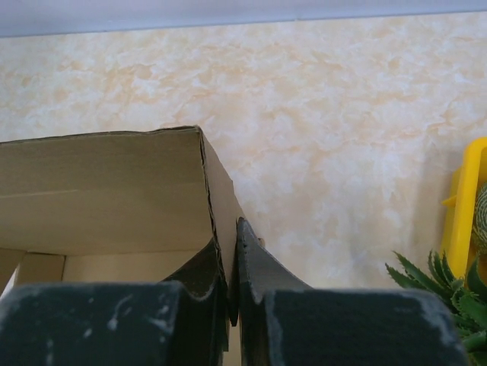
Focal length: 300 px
For the next grasp on the cardboard at (110, 206), shift left or shift right? Left.
For the next grasp on the yellow tray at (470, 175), shift left or shift right? Right.
How far must the jaws travel forward to reach the level of the yellow tray? Approx. 11.0 cm.
How far must the end effector move forward until its tips are level with the cardboard at (110, 206)? Approx. 3.1 cm.
